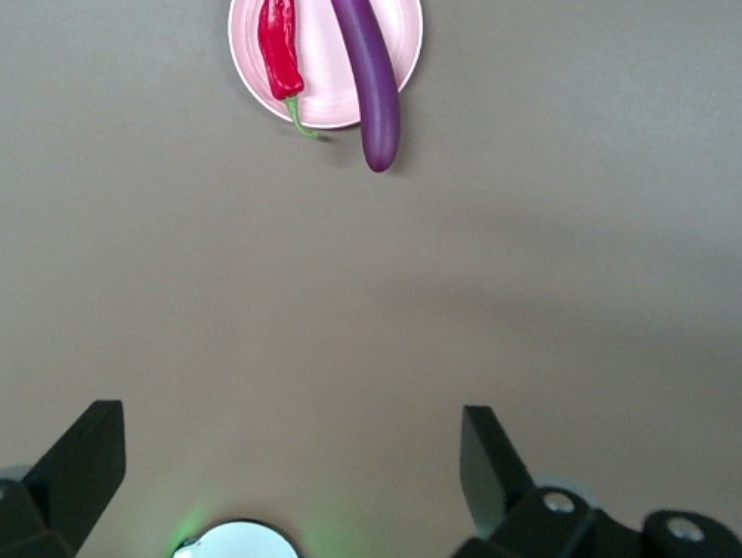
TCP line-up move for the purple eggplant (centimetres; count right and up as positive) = 5.4, 16.0
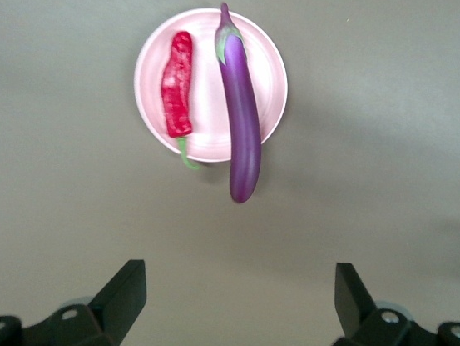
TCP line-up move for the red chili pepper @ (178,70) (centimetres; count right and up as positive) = -9.4, 15.2
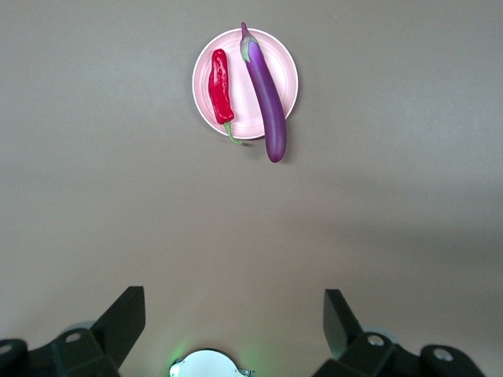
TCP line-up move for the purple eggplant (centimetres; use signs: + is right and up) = 3.7, 18.5
